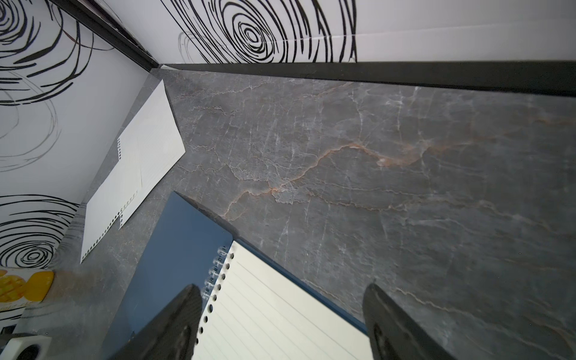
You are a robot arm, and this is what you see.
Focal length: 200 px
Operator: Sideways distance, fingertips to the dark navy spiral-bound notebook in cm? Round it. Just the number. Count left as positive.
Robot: +11
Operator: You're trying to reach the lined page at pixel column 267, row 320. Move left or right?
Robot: left
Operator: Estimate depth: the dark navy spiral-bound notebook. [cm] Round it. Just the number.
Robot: 23
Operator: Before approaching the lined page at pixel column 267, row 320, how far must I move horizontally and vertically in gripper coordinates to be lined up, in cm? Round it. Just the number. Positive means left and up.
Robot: [+1, -8]
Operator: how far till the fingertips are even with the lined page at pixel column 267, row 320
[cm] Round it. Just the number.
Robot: 3
